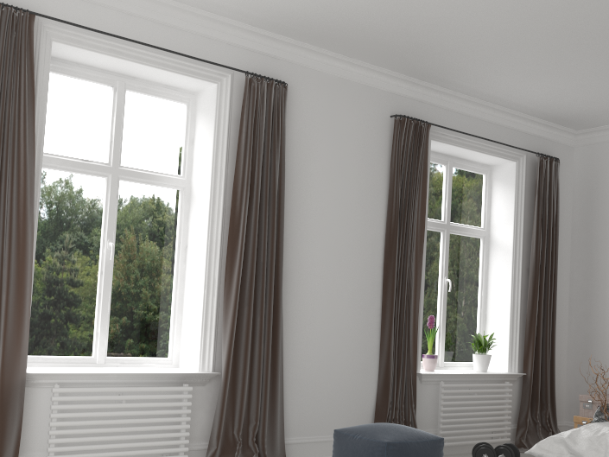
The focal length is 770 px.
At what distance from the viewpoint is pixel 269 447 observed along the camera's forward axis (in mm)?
5108

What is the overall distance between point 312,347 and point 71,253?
1.81 meters

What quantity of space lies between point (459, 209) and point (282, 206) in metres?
2.37

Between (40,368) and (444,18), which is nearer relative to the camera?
(40,368)

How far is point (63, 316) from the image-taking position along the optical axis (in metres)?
4.84

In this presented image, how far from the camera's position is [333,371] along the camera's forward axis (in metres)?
5.64

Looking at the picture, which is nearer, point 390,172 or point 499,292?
point 390,172

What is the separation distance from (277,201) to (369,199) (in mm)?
940

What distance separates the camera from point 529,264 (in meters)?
7.07

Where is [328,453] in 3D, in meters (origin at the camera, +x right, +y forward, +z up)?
(0.18, 5.56, -1.65)

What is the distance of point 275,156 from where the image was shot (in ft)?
17.3

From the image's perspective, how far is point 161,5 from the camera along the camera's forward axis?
16.2 feet

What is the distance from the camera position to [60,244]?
191 inches

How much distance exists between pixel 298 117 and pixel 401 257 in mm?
1385

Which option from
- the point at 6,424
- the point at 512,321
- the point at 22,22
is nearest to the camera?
the point at 6,424

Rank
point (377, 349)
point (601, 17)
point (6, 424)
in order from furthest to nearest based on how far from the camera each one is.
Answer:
point (377, 349), point (601, 17), point (6, 424)

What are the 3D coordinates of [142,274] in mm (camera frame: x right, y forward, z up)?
(-1095, 5173, -310)

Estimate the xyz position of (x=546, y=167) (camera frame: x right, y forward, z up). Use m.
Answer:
(2.25, 7.12, 0.57)

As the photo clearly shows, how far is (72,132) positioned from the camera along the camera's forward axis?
4.96 meters

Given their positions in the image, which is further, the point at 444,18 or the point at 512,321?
the point at 512,321

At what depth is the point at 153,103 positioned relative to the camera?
5.31 metres

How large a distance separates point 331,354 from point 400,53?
2.26 m

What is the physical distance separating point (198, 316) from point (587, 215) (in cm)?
416
